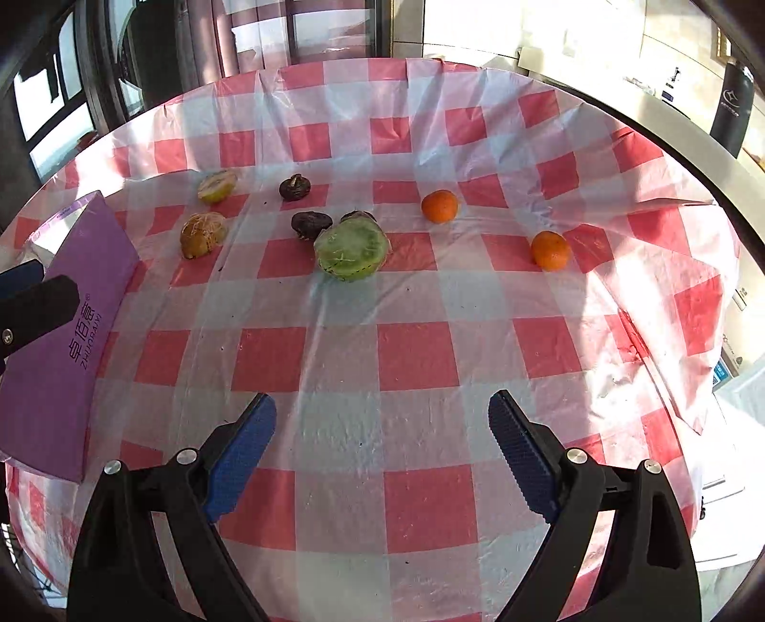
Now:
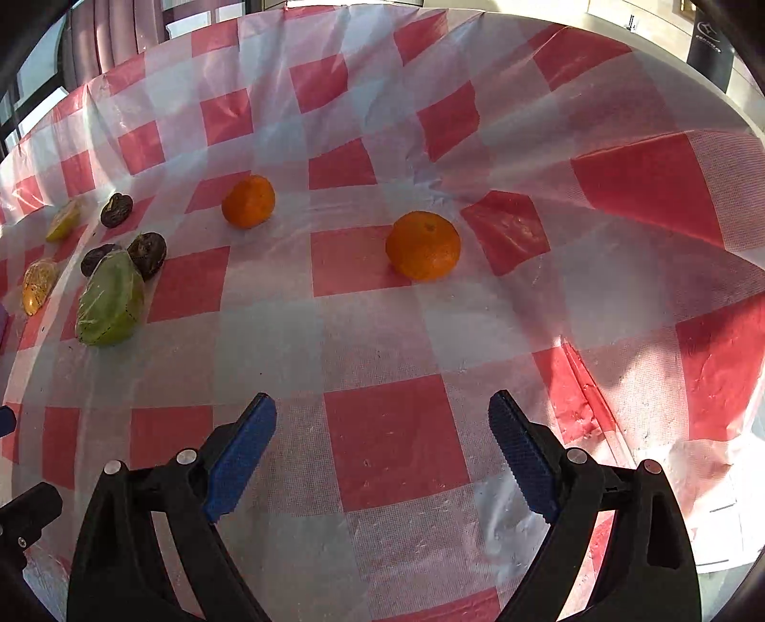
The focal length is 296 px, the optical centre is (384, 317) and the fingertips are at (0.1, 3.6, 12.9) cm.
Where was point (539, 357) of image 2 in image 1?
[607, 317]
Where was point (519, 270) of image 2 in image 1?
[597, 269]
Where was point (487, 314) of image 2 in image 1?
[581, 292]
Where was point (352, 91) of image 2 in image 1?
[490, 139]
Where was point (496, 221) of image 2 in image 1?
[584, 241]
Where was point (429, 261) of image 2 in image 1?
[554, 260]
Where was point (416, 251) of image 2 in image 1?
[547, 254]
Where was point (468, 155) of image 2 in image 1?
[571, 201]
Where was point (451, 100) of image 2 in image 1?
[559, 161]
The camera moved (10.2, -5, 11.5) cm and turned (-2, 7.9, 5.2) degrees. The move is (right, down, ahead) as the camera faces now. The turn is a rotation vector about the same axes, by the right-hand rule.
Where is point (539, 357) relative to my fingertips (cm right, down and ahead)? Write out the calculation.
Same point in image 1: (607, 317)
Lens distortion: too large to triangulate
Estimated depth ≈ 14.9 cm
Right of the camera ≈ 8.7 cm
Down from the camera ≈ 2.2 cm
From the fingertips = (right, down, depth) − fingertips = (8.7, 2.2, 14.9) − (0.1, 3.6, 12.9) = (8.6, -1.4, 2.0) cm
Would the fingertips close on that exact spot? no
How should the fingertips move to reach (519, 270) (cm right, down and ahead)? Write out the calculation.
Same point in image 1: (597, 269)
Lens distortion: too large to triangulate
Estimated depth ≈ 16.2 cm
Right of the camera ≈ 8.1 cm
Down from the camera ≈ -2.8 cm
From the fingertips = (right, down, depth) − fingertips = (8.1, -2.8, 16.2) − (0.1, 3.6, 12.9) = (8.0, -6.4, 3.3) cm
Would the fingertips close on that exact spot? no
